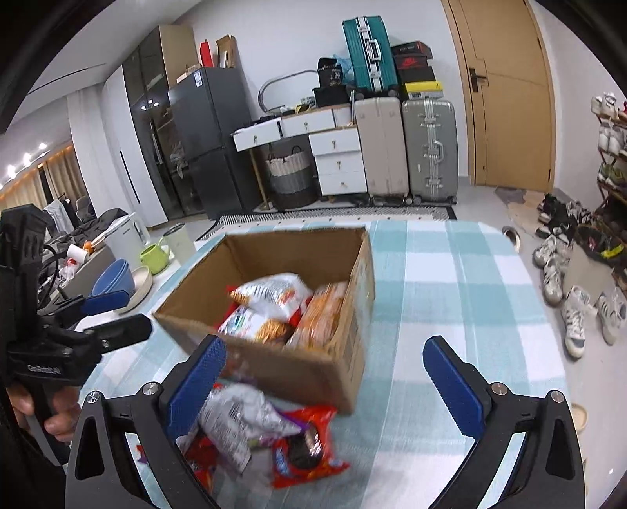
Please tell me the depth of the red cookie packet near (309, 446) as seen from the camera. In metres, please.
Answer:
It's roughly 0.173 m from the lens.
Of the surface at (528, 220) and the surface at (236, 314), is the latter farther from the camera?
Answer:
no
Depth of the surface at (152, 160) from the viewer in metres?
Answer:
It's roughly 2.632 m from the lens.
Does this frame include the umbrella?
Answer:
no
